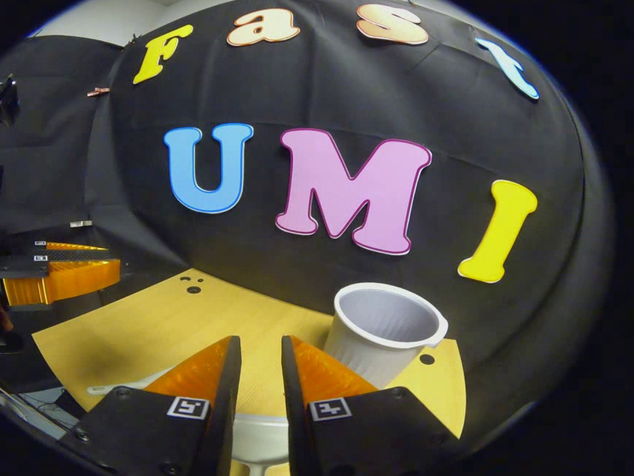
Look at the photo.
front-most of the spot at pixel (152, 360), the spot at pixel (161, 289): the spot at pixel (152, 360)
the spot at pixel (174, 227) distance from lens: 75 cm
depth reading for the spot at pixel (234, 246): 71 cm
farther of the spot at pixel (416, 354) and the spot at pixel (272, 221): the spot at pixel (272, 221)
